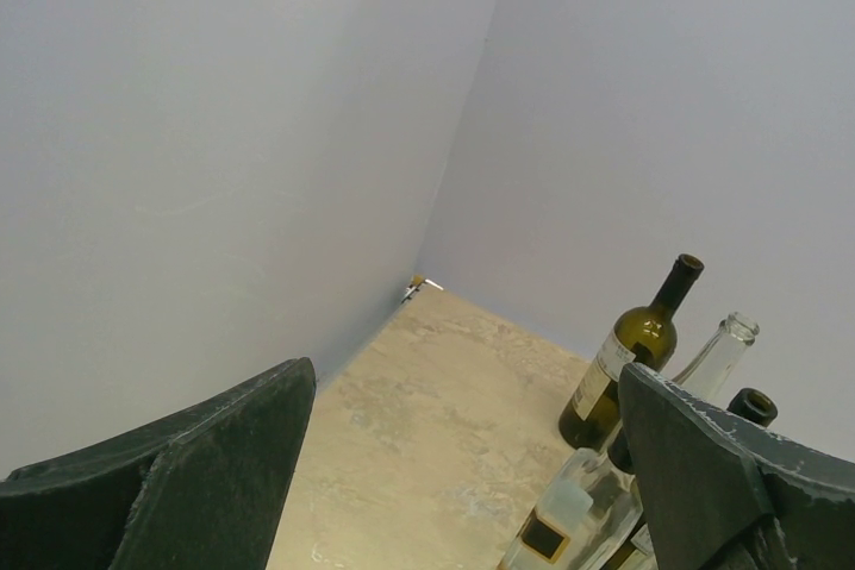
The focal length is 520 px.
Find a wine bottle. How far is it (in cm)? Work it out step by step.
Position in the image: (641, 340)
Endpoints: (608, 335), (660, 369)
Size in pixels = sqrt((660 - 608)^2 + (369 - 335)^2) = 62 px
Real size: about 7.0 cm
Depth = focal length * real size / size in pixels = 520 * 7.0 / 62 = 58.7 cm
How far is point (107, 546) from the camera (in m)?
0.07
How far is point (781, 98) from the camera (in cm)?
61.8
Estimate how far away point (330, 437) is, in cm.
57.8
